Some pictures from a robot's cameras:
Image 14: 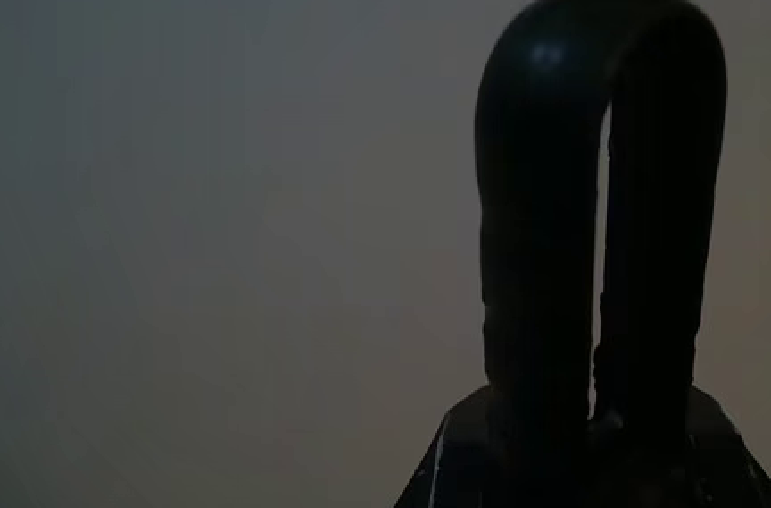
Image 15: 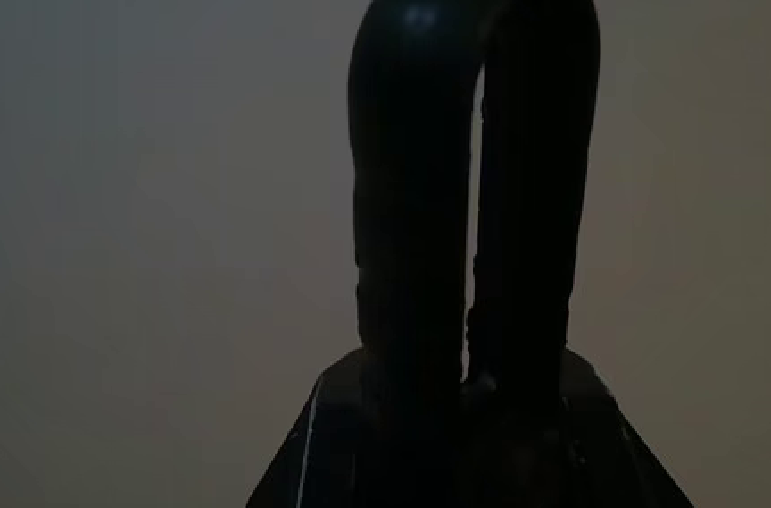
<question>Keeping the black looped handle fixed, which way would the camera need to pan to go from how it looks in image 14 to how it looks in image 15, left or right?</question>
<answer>Right.</answer>
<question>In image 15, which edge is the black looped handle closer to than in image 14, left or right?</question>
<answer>Left.</answer>
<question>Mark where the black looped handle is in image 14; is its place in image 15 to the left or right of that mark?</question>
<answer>Left.</answer>
